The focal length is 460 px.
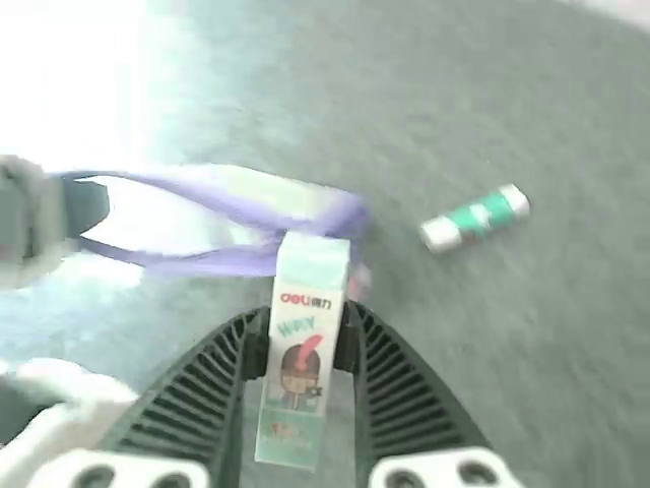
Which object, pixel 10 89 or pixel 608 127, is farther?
pixel 10 89

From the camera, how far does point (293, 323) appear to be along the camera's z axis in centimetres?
12.2

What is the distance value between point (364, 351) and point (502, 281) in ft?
0.873

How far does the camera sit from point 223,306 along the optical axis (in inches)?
14.45

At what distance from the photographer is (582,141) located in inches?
15.13

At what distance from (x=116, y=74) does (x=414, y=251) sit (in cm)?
35.3

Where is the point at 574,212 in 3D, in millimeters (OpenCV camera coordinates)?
(189, -25, 363)

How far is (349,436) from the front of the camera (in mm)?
322

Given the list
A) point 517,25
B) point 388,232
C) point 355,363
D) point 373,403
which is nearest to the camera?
point 373,403

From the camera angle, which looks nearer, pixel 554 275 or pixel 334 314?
pixel 334 314

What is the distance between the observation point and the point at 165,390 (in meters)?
0.091

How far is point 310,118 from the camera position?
0.423 m

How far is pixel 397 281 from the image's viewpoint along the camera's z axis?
0.359 metres

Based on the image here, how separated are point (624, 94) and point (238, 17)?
374 mm

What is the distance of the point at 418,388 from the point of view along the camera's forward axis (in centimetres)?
9.7

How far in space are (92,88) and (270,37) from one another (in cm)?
18.7

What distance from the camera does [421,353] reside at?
0.338m

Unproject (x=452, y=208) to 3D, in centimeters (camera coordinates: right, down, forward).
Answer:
(9.7, -2.9, 37.6)

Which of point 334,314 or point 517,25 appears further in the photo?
point 517,25

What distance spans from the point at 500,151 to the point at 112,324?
13.81 inches

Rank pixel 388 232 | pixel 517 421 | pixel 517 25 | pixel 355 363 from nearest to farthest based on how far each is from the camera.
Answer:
1. pixel 355 363
2. pixel 517 421
3. pixel 388 232
4. pixel 517 25

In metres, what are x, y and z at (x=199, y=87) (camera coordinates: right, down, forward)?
(-0.132, -0.154, 0.450)
